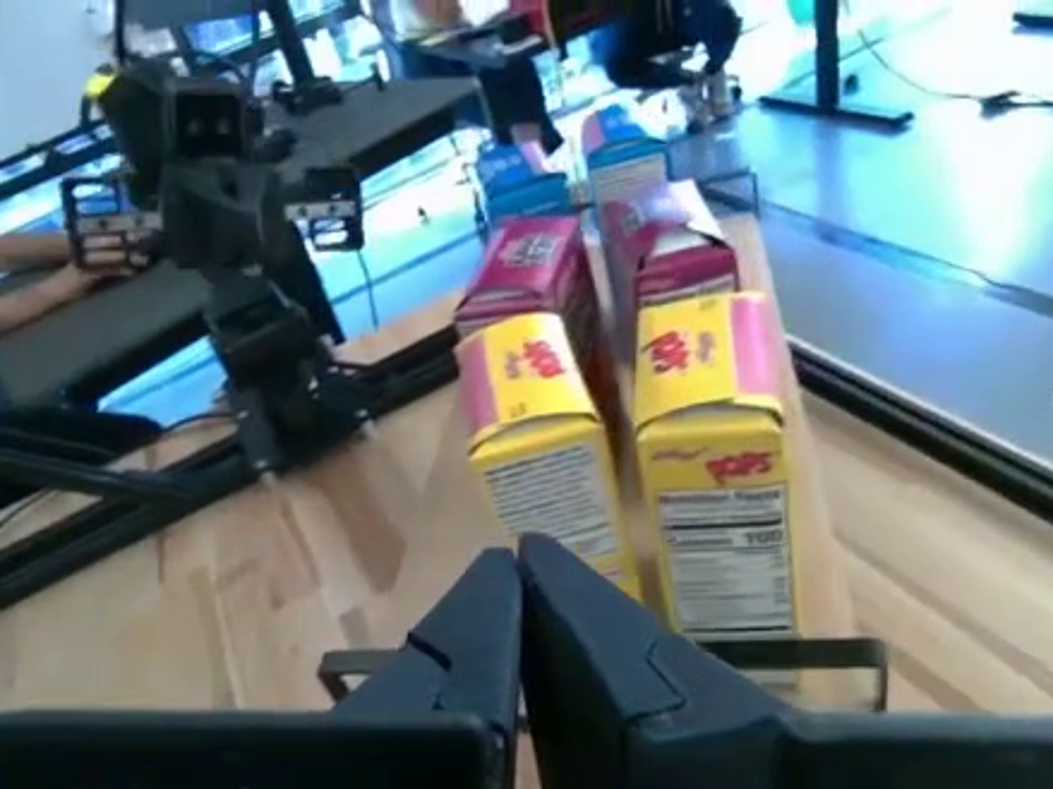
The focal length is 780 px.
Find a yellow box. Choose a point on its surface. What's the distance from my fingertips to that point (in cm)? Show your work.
Where the fingertips would meet: at (518, 566), depth ≈ 10.9 cm
Yellow box: at (540, 456), depth ≈ 23.4 cm
Forward = object depth − fingertip depth = 23.4 − 10.9 = 12.5 cm
Right of the fingertips ≈ 1.9 cm
Down from the fingertips ≈ -1.2 cm
Straight-line distance = √(forward² + right² + down²) = √(12.5² + 1.9² + (-1.2)²) = 12.7 cm
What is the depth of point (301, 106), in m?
1.370
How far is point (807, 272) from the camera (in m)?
2.381
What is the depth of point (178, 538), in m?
0.722
